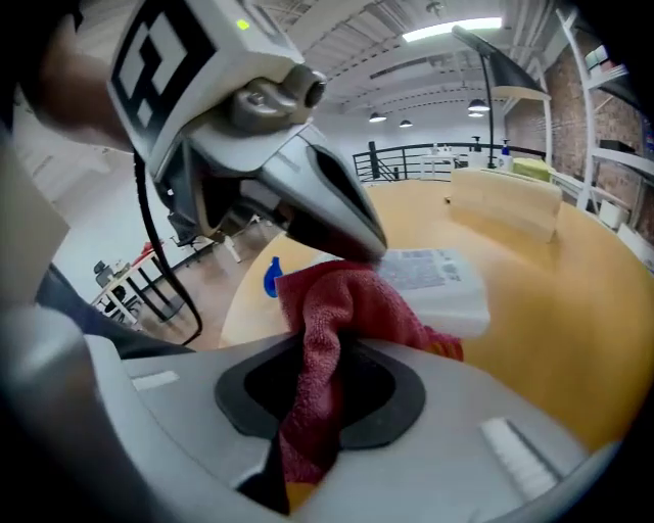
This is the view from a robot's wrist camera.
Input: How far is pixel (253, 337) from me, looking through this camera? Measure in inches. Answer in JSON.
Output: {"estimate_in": 6.0}
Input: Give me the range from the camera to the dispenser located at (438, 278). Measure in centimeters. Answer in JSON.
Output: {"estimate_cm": 15.2}
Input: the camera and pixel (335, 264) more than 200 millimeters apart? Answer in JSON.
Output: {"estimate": false}
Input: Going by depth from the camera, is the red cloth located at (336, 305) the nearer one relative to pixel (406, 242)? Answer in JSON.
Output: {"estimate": true}
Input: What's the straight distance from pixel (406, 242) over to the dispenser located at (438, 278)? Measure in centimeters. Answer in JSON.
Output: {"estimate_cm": 9.1}
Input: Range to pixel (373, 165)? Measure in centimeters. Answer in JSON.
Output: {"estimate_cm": 366.3}
